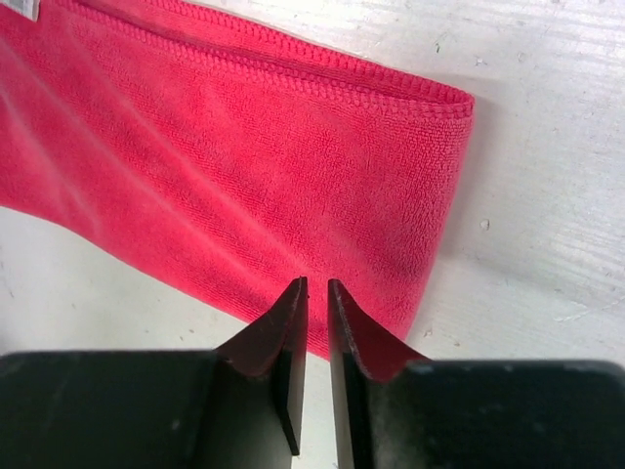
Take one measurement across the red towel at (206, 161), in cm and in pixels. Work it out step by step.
Actual span: about 15.5 cm
Edges: (167, 283), (252, 24)
Span in pixels = sqrt((252 - 167)^2 + (283 - 24)^2) = 273 px
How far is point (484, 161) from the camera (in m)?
0.160
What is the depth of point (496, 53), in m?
0.144
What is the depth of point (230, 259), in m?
0.222
